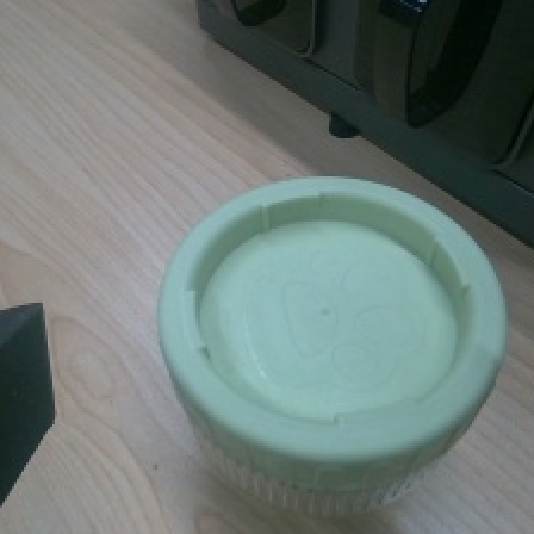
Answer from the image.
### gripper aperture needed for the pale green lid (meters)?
0.074 metres

